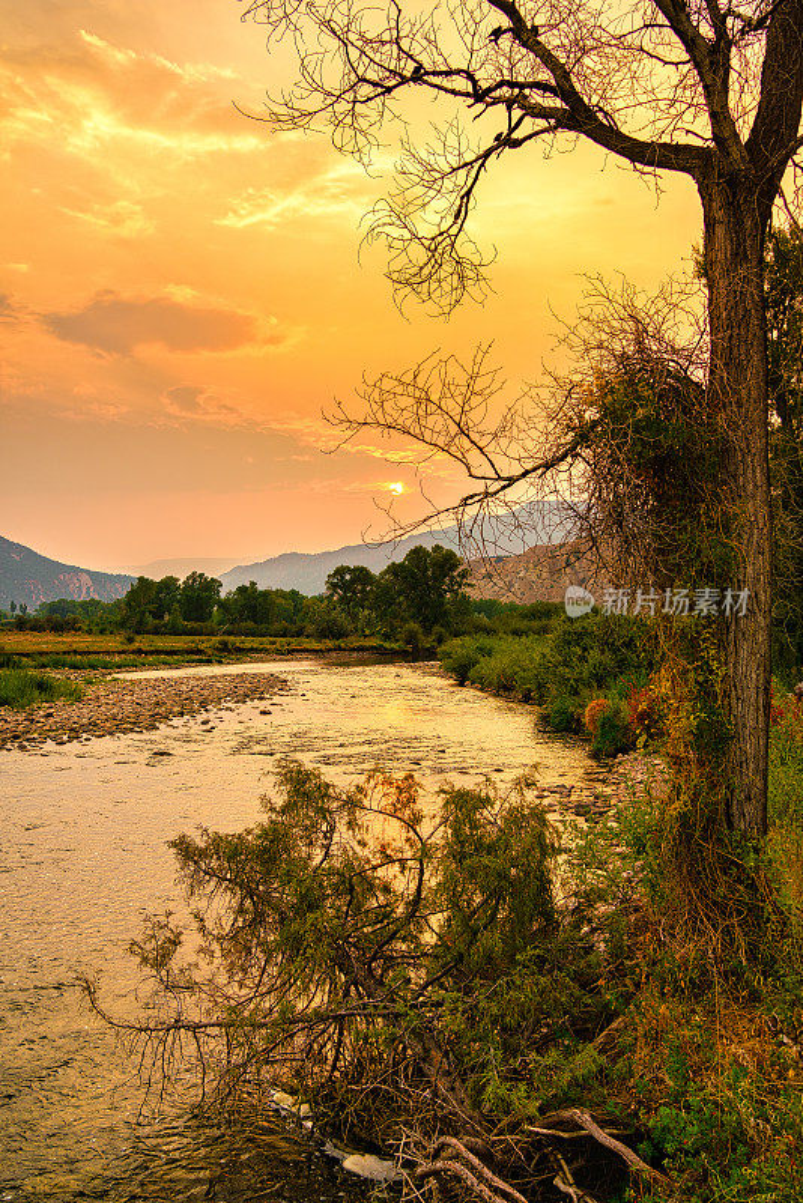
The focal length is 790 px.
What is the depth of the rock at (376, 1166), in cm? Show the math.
Edge pixels: (343, 1159), (402, 1178)
Real size ≈ 30.6 cm
Size in the image = √((402 - 343)² + (1178 - 1159)²) = 62 px
Depth = focal length × real size / size in the image = 790 × 30.6 / 62 = 389.9 cm
